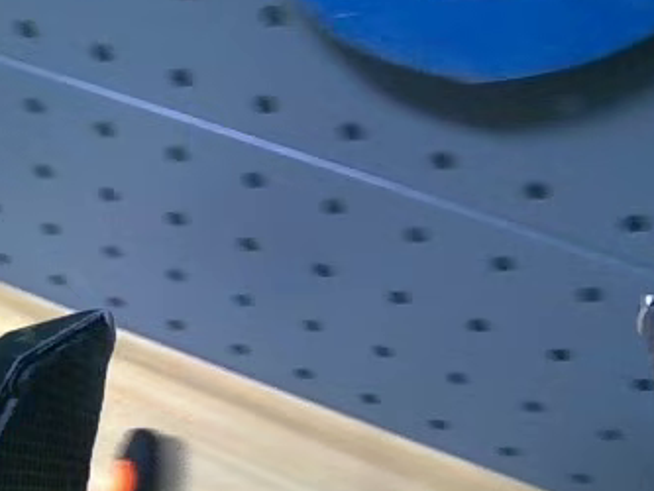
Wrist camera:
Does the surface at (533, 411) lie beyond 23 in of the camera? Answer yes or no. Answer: no
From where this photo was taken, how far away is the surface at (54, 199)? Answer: around 25.7 cm
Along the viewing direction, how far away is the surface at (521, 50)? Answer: around 16.5 cm
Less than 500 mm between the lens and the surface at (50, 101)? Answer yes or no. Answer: yes
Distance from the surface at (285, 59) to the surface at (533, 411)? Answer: around 13.2 cm
